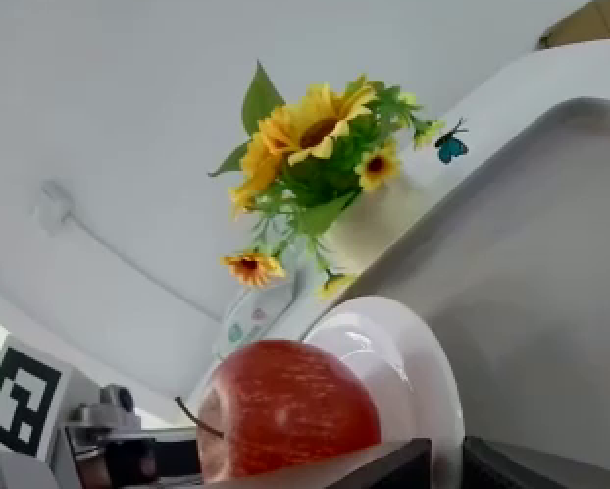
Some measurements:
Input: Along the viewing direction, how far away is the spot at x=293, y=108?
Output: About 23.9 centimeters
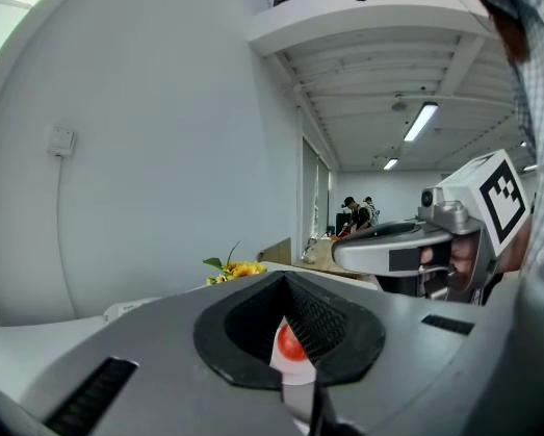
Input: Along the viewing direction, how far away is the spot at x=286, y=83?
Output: About 130.4 centimeters
